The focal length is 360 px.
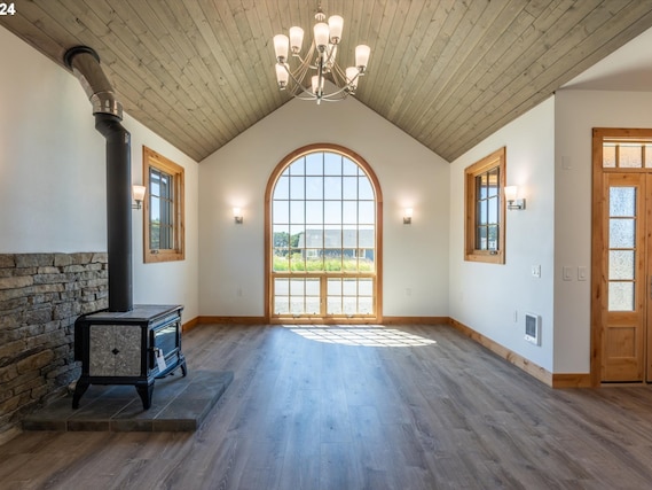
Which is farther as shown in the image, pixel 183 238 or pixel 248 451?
pixel 183 238

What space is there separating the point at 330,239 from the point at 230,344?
2472mm

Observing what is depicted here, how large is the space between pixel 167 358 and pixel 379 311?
3.81 meters

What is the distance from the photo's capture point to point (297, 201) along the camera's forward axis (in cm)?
630

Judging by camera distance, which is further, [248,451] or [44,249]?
[44,249]

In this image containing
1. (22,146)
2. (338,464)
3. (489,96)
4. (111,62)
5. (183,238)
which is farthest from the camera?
(183,238)

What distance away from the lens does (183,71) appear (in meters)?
3.85

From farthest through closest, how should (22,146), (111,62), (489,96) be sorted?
(489,96) > (111,62) > (22,146)

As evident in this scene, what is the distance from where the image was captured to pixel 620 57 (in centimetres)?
282

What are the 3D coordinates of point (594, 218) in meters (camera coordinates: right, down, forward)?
(2.57, -0.25, 3.40)

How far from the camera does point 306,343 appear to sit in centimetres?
491

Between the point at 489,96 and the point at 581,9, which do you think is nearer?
the point at 581,9

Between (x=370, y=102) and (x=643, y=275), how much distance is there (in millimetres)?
4327

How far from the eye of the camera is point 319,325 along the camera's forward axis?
6.04 metres

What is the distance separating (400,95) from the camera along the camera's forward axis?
507cm

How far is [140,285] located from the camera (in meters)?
4.27

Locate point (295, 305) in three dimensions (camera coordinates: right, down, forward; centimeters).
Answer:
(-54, 106, 623)

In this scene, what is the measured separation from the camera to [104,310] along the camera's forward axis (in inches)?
119

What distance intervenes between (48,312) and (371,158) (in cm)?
488

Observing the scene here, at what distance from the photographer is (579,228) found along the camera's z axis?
11.2 ft

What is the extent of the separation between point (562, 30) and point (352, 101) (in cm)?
378

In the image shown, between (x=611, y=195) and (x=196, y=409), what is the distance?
4250mm

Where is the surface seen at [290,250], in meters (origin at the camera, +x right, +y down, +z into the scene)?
(-0.62, 0.10, 6.27)
